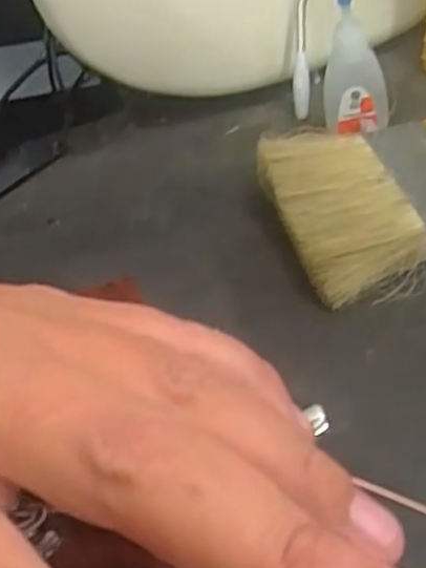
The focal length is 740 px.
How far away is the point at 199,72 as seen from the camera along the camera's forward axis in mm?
500

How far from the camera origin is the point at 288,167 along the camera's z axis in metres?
0.37

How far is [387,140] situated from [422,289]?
10.3 centimetres

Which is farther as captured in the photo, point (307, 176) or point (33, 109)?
point (33, 109)

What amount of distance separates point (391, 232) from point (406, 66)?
0.21 metres

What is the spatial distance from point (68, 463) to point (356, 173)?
0.28 m

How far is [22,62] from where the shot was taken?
1.628 ft

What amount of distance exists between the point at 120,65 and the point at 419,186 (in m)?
0.26

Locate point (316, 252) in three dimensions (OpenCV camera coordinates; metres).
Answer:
(0.046, -0.014, 0.324)

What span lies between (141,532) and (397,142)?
1.014ft

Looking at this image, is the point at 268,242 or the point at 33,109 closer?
the point at 268,242

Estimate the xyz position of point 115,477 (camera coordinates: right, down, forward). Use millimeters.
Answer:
(-14, 28, 106)

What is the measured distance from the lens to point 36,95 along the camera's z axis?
19.40 inches

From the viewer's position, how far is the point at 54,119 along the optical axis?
50.6 centimetres

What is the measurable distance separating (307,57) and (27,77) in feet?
0.57

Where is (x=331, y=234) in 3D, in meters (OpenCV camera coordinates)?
(0.053, -0.022, 0.330)

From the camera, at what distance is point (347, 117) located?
1.346 feet

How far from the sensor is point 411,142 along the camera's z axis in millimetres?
371

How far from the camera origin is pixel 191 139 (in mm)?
476

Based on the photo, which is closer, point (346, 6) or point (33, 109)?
point (346, 6)

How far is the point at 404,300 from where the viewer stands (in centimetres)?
30.6
